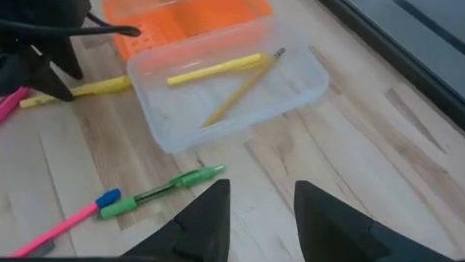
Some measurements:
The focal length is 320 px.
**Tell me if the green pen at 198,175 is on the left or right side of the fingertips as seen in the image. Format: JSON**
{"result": "left"}

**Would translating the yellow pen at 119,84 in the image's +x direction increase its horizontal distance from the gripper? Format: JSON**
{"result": false}

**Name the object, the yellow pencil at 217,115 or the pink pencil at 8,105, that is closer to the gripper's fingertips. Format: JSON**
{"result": "yellow pencil"}

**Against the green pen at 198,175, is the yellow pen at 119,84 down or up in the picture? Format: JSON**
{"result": "up"}

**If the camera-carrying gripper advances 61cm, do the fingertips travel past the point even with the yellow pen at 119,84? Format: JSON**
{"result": true}

